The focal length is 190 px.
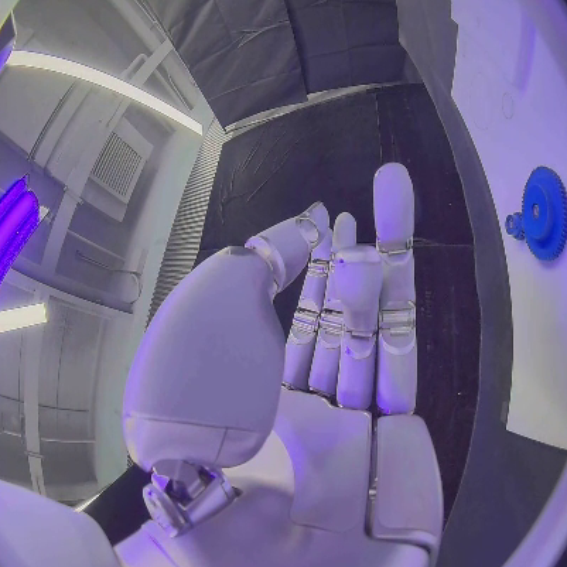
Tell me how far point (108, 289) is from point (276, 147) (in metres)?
1.740

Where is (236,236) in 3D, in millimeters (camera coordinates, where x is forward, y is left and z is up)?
(983, 248, 200)

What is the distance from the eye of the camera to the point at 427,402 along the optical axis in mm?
511

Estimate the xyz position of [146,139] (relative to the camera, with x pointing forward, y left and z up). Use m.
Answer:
(1.416, 1.389, 1.190)

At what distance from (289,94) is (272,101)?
0.130m

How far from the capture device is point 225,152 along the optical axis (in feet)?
4.150

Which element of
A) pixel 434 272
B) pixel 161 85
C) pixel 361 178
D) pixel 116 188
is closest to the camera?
pixel 434 272

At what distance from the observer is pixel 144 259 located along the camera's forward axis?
131.1 centimetres

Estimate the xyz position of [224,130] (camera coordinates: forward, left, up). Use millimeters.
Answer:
(1382, 498, 1054)

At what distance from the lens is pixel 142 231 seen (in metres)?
1.479

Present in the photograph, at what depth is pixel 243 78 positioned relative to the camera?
37.98 inches

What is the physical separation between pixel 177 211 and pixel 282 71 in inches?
43.68

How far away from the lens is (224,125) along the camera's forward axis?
1.282m

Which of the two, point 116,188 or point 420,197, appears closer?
point 420,197

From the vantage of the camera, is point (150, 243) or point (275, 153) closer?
point (275, 153)

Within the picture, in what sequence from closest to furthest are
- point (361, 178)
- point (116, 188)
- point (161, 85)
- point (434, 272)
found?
1. point (434, 272)
2. point (361, 178)
3. point (116, 188)
4. point (161, 85)

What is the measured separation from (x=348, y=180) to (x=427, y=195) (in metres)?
0.369

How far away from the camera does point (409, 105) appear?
0.788m

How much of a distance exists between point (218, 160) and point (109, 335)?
1.497 metres

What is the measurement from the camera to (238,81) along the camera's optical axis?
3.219ft

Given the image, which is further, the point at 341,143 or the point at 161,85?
the point at 161,85

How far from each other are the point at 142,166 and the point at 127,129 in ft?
1.115

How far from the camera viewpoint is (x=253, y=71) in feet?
3.032
